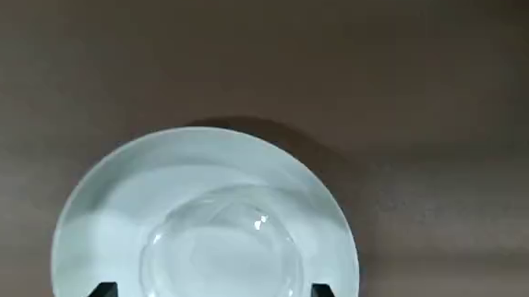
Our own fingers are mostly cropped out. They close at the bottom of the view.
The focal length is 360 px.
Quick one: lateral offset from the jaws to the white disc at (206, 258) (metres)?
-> left: 0.011 m
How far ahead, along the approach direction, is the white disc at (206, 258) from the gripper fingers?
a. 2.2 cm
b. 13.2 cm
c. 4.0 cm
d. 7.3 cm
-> d.
